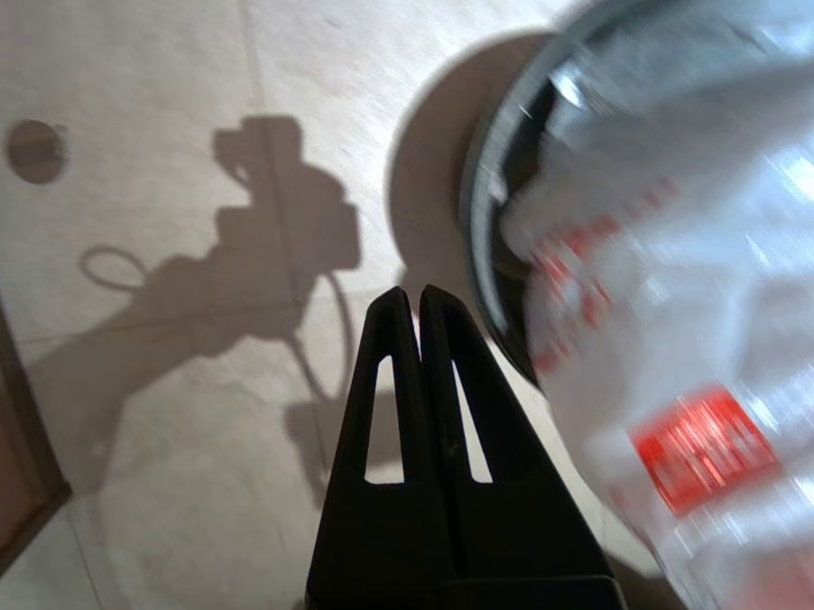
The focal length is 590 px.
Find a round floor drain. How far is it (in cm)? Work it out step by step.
Position in the image: (34, 145)
Edge pixels: (36, 121), (36, 183)
Apparent span = 183 - 121 = 62 px
Physical span ≈ 5.7 cm
Distance from the camera = focal length * physical span / apparent span = 590 * 5.7 / 62 = 54.2 cm
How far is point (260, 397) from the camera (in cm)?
62.6
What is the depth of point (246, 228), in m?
0.574
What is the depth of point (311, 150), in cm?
55.2
